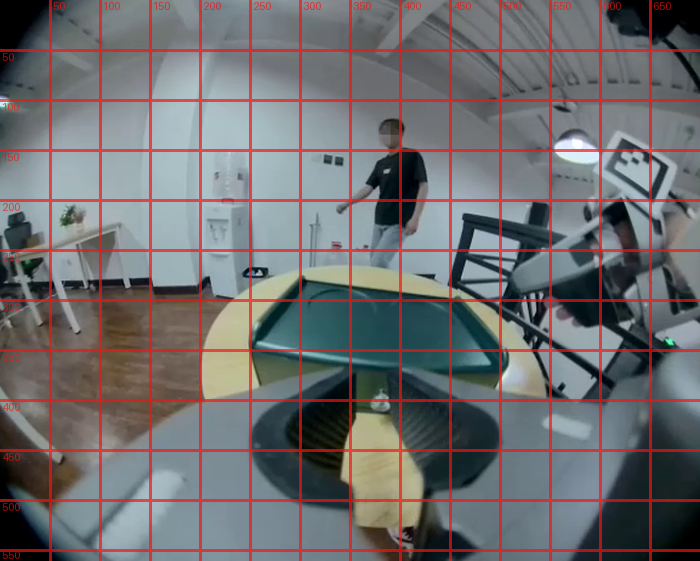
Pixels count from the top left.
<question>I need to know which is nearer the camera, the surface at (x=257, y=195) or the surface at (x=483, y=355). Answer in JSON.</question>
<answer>{"value": "surface at (x=483, y=355)"}</answer>
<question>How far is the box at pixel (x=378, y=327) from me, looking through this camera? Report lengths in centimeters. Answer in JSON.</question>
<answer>{"value_cm": 18}</answer>
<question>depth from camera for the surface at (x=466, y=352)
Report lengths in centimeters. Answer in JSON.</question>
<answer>{"value_cm": 15}</answer>
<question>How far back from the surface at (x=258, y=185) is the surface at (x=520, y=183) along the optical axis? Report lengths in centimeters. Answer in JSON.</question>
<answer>{"value_cm": 84}</answer>
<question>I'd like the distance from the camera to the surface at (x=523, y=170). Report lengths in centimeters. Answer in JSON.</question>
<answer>{"value_cm": 228}</answer>
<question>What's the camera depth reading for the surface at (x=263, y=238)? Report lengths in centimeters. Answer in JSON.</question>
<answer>{"value_cm": 174}</answer>
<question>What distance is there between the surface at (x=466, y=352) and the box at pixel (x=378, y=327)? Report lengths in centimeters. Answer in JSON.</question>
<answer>{"value_cm": 9}</answer>
